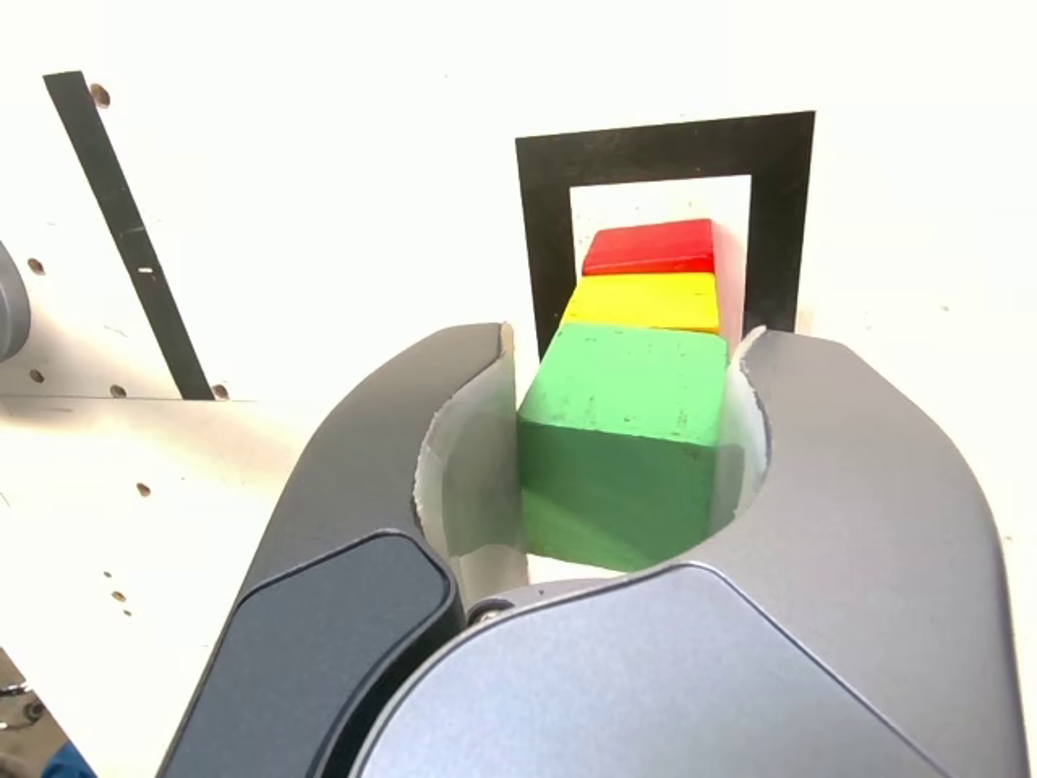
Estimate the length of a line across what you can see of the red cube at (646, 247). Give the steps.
Real size ~ 4.0 cm
Edges: (588, 248), (713, 246)
Size in the image = sqrt((713 - 588)**2 + (248 - 246)**2) = 125 px
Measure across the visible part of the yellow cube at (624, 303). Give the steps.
Real size ~ 4.1 cm
Edges: (569, 303), (718, 303)
Size in the image = 718 - 569 = 149 px
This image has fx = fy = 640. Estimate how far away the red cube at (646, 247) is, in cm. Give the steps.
Depth = focal length * real size / size in the image = 640 * 4.0 / 125 = 20.5 cm
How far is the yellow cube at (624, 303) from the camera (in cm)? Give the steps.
Depth = focal length * real size / size in the image = 640 * 4.1 / 149 = 17.6 cm
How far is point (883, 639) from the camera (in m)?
0.054
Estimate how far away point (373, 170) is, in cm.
24.1
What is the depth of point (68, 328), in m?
0.317
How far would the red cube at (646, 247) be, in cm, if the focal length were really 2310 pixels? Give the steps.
Depth = focal length * real size / size in the image = 2310 * 4.0 / 125 = 73.9 cm
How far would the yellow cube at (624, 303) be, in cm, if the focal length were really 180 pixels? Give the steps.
Depth = focal length * real size / size in the image = 180 * 4.1 / 149 = 5.0 cm
